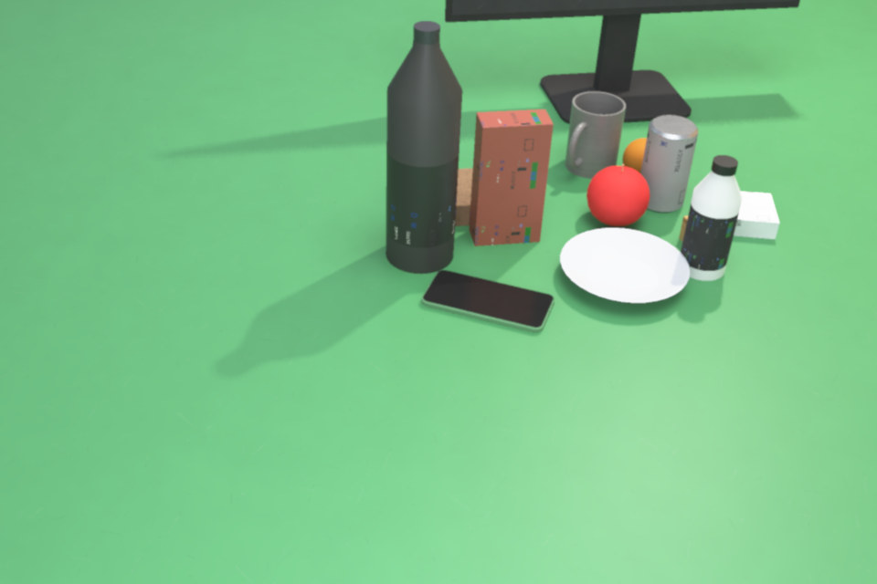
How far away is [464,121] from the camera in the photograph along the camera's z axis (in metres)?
1.66

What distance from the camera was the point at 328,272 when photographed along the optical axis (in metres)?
1.32

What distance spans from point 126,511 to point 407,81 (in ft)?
1.81

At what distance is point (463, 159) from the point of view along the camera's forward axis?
1565 millimetres

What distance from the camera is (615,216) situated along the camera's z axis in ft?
4.57

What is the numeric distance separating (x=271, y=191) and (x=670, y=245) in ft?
1.81

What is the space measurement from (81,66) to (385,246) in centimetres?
75.2

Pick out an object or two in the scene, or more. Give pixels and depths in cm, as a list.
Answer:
- phone [489, 301]: 127.2 cm
- bottle [713, 221]: 128.5 cm

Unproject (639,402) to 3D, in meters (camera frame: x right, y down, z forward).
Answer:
(0.219, 0.121, 1.149)

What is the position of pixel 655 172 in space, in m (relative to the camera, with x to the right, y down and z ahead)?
(0.295, -0.163, 1.428)

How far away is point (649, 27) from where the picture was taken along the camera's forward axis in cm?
199.3

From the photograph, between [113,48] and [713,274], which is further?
[113,48]

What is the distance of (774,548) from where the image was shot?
3.256 ft

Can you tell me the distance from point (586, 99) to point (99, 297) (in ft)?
2.42

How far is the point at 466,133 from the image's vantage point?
1.63 m

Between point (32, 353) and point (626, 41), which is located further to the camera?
point (626, 41)

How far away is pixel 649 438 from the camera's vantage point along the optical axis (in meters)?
1.10

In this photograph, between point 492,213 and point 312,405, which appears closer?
point 312,405
